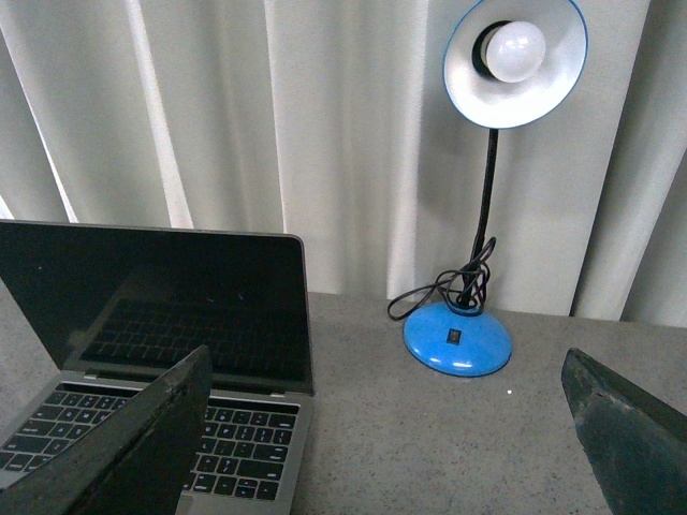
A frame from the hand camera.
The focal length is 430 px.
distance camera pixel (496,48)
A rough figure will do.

about 37 centimetres

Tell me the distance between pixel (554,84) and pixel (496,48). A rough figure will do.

about 6 centimetres

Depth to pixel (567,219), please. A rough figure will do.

about 54 centimetres

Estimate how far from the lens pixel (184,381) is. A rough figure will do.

about 8 centimetres

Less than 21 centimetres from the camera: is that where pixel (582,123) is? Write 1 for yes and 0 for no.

0

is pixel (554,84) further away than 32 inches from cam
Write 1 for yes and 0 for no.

0

